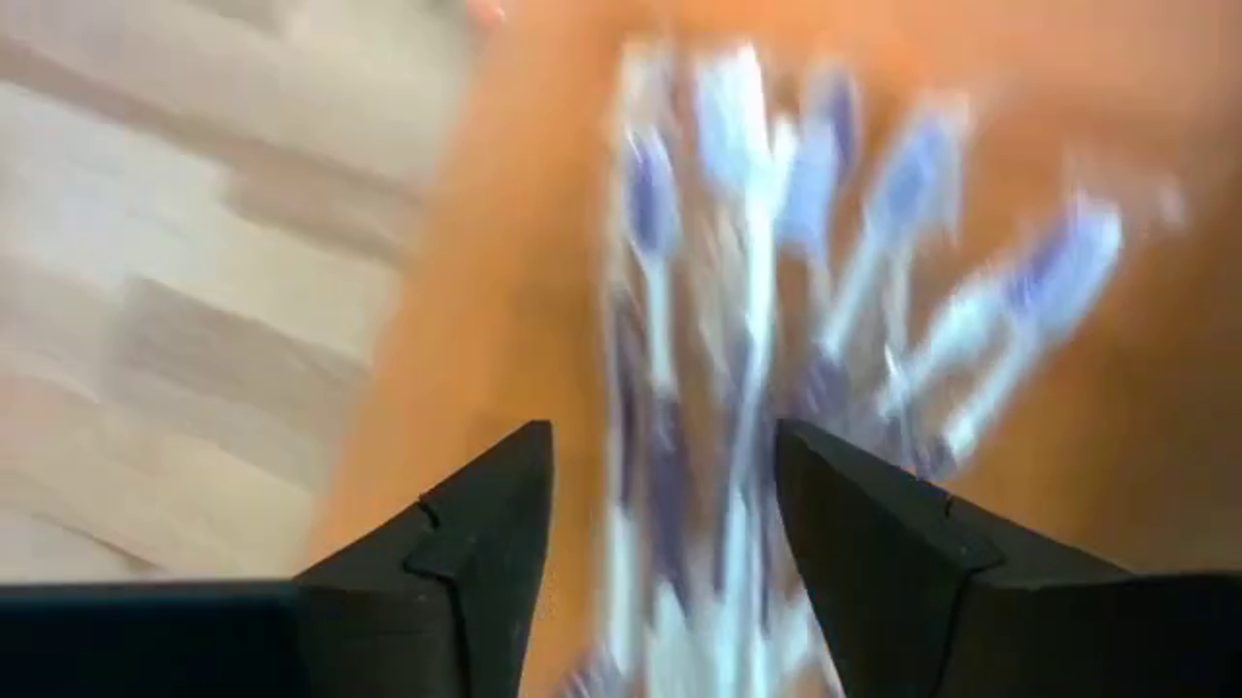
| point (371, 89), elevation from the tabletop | 0 centimetres |
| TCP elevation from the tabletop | 8 centimetres |
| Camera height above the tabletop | 19 centimetres |
